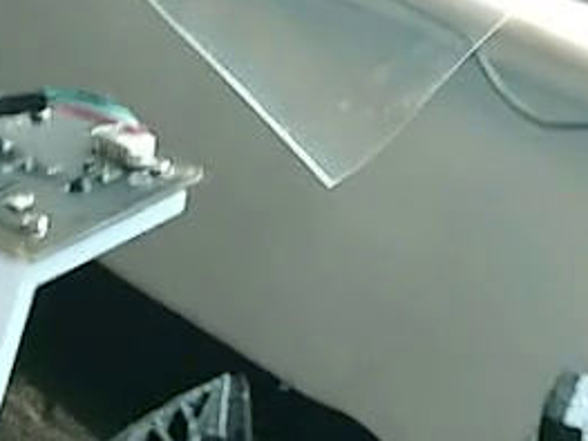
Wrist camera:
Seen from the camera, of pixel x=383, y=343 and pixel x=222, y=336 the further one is pixel x=222, y=336.
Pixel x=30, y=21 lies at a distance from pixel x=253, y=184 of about 18.7cm.
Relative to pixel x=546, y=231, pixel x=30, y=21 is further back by 18.1cm.
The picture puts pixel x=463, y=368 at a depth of 50.2cm.
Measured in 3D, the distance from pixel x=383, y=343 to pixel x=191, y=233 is 14.2cm.
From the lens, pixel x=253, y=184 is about 55.4cm away.
